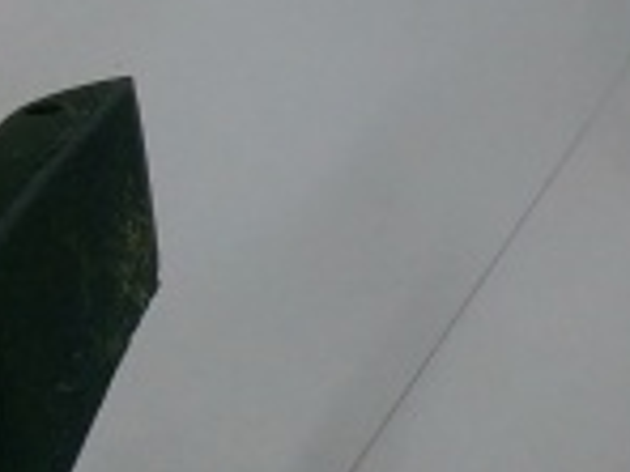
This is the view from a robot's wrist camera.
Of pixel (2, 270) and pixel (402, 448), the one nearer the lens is pixel (2, 270).
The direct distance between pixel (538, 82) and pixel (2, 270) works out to 17.8 cm.
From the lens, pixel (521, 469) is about 17.6 cm away.
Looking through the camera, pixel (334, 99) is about 21.8 cm away.
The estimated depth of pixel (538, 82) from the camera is 22.5 cm.
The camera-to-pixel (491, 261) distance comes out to 19.8 cm.
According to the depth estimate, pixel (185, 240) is 19.6 cm from the camera.
